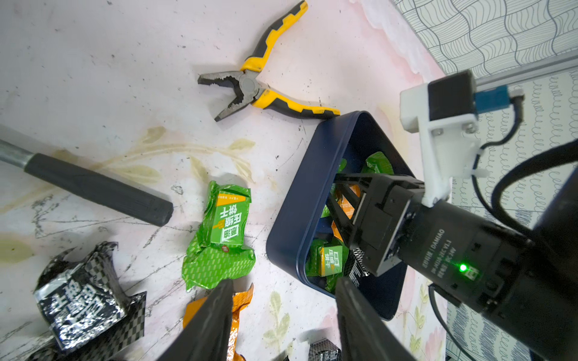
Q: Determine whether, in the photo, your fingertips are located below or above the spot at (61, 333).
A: above
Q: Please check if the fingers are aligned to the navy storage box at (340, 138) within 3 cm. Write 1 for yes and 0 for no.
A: 0
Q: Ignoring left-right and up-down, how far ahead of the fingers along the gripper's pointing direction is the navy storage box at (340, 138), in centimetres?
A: 14.4
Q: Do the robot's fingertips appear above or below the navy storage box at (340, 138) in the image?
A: below
